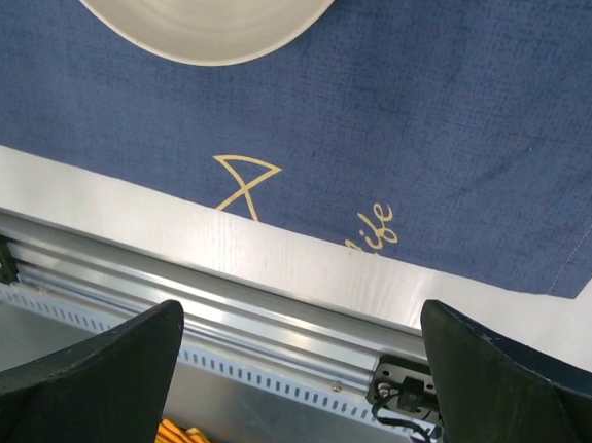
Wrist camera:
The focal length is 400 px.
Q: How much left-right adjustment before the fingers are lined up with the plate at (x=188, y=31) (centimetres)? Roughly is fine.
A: left by 7 centimetres
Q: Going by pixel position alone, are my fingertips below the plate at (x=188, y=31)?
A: yes
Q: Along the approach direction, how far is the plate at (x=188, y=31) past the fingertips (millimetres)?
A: 163 millimetres
